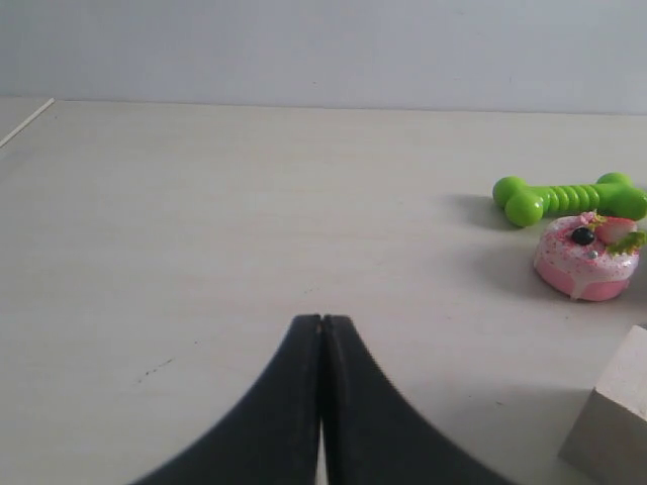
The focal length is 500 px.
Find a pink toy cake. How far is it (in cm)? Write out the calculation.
Location: (587, 257)
Opposite edges: (570, 296), (602, 218)
Size in the image = √((602 - 570)² + (296 - 218)²) = 84 px
Physical size ≈ 6.2 cm
Distance from the camera = focal length × physical size / size in the image = 500 × 6.2 / 84 = 36.9 cm
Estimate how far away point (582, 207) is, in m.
0.46
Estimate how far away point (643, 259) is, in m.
0.42
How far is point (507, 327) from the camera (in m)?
0.35
